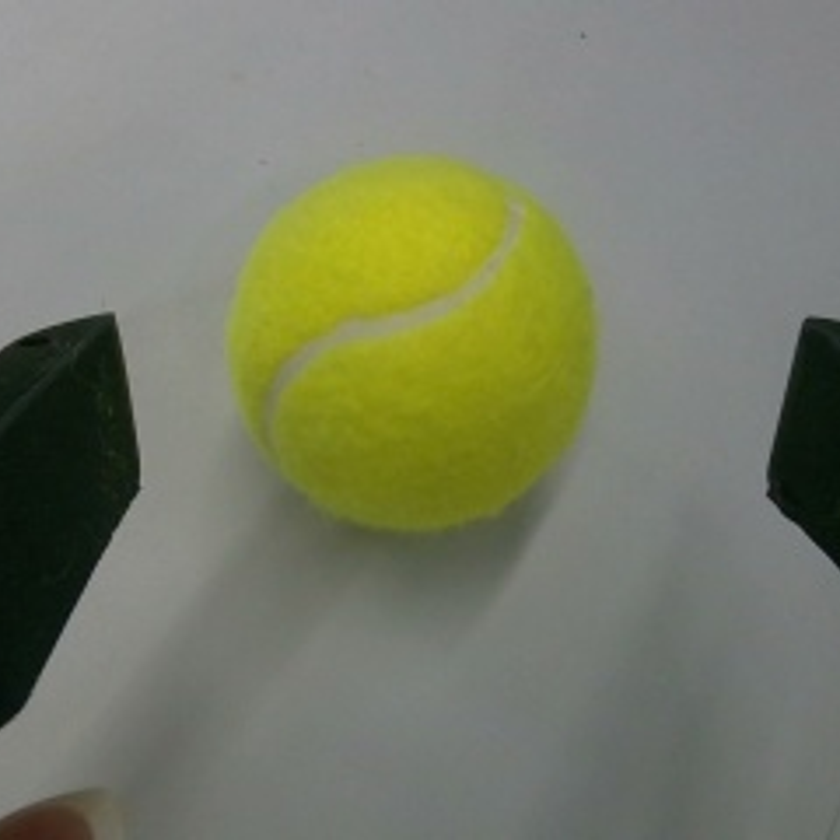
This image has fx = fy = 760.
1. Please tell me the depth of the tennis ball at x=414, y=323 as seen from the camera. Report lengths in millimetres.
111
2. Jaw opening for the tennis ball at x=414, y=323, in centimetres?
6.1
